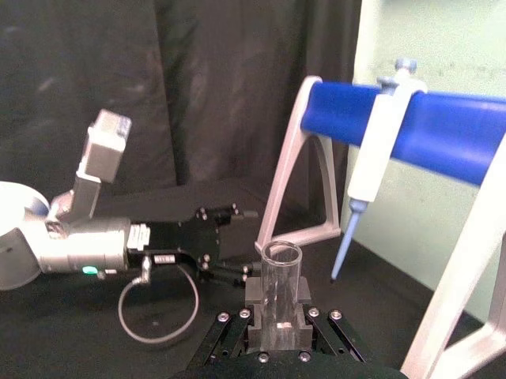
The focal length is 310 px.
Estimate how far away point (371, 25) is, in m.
0.77
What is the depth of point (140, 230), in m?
0.34
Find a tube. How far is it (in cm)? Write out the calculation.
Pixel: (281, 257)
Edge pixels: (262, 295), (297, 295)
Size in the image = 297 - 262 = 35 px
True size ~ 1.6 cm
Depth = focal length * true size / size in the image = 310 * 1.6 / 35 = 14.2 cm
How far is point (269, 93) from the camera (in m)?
0.77
